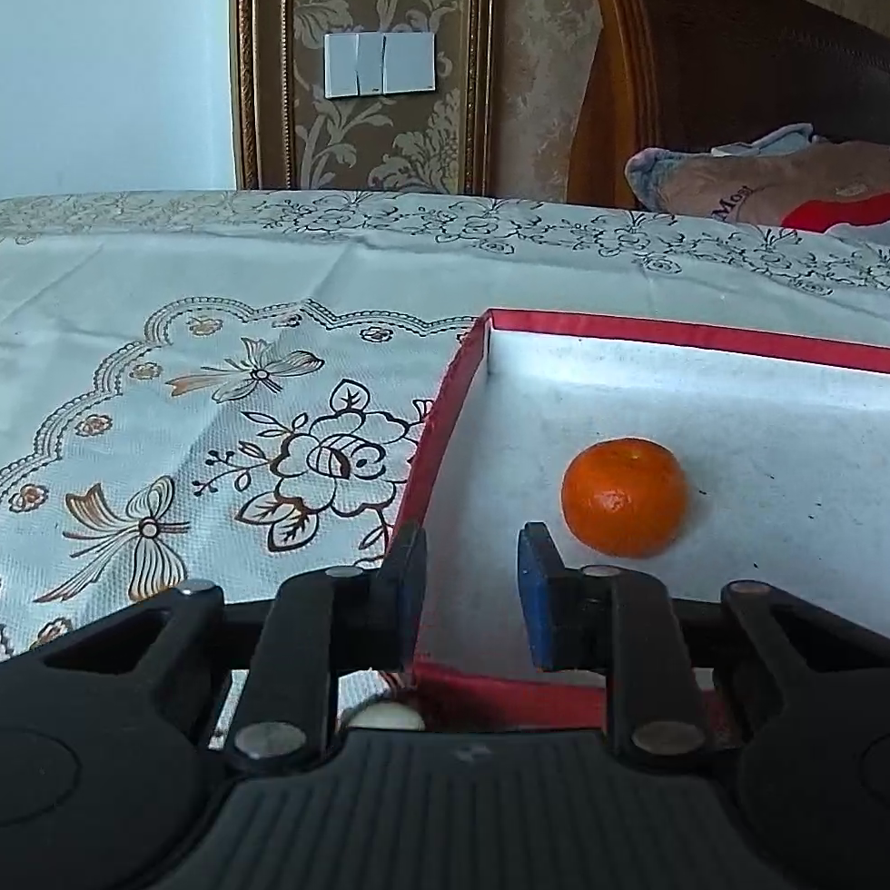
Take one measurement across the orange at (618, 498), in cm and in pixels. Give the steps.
Actual size ≈ 4.3 cm
Endpoints: (561, 498), (687, 498)
Size in pixels = 687 - 561 = 126 px
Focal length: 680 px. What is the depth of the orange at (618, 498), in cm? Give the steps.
Distance from the camera = focal length × actual size / size in pixels = 680 × 4.3 / 126 = 23.2 cm
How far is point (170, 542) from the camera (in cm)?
22.2
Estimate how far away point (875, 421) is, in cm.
29.8
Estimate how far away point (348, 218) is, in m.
0.542
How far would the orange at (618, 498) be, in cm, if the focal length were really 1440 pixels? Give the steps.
Distance from the camera = focal length × actual size / size in pixels = 1440 × 4.3 / 126 = 49.1 cm
